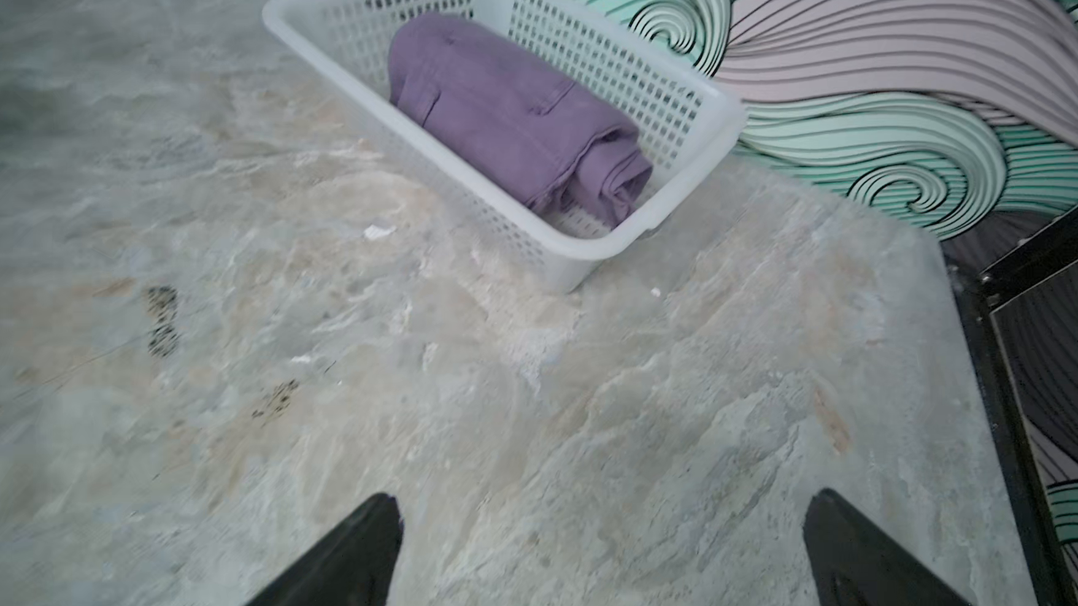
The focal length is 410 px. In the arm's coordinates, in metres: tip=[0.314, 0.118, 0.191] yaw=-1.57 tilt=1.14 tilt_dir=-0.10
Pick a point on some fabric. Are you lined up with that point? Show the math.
Fabric: pixel (507, 111)
Spot straight below the gripper: (521, 580)
Gap right in the image ~ -0.053 m
Gap up in the image ~ 0.292 m
Image right, in the arm's axes = (cos(yaw), sin(yaw)) = (cos(-1.57), sin(-1.57)) = (0.001, -1.000)
Image up, in the arm's axes = (-sin(yaw), cos(yaw)) = (1.000, 0.001)
Move = gap right * image right + gap up * image up = -0.053 * (0.001, -1.000) + 0.292 * (1.000, 0.001) = (0.292, 0.053) m
New position = tip + move = (0.314, 0.118) + (0.292, 0.053) = (0.606, 0.171) m
Length of the move = sqrt(0.292**2 + 0.053**2) = 0.297 m
Lined up (within 0.02 m)? 0.297 >= 0.02, so no
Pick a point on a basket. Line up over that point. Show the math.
Basket: pixel (339, 19)
Spot straight below the gripper: (521, 580)
Gap right in the image ~ -0.213 m
Gap up in the image ~ 0.376 m
Image right, in the arm's axes = (cos(yaw), sin(yaw)) = (cos(-1.57), sin(-1.57)) = (0.001, -1.000)
Image up, in the arm's axes = (-sin(yaw), cos(yaw)) = (1.000, 0.001)
Move = gap right * image right + gap up * image up = -0.213 * (0.001, -1.000) + 0.376 * (1.000, 0.001) = (0.376, 0.213) m
New position = tip + move = (0.314, 0.118) + (0.376, 0.213) = (0.690, 0.331) m
Length of the move = sqrt(0.376**2 + 0.213**2) = 0.432 m
Lined up before moving (within 0.02 m)? 0.432 >= 0.02, so no
